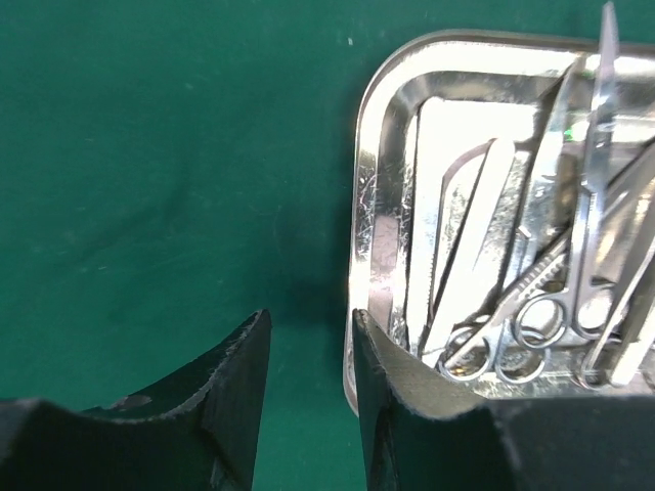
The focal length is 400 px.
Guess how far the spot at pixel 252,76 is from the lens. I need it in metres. Its depth is about 0.143 m.
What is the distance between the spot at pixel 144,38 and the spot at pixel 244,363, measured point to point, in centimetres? 11.7 cm or so.
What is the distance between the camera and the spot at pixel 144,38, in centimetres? Roughly 13.7 cm from the viewpoint.
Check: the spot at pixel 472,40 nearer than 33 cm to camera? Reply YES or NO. YES.
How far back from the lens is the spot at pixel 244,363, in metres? Close to 0.097 m.
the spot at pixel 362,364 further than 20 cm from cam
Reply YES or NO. NO.
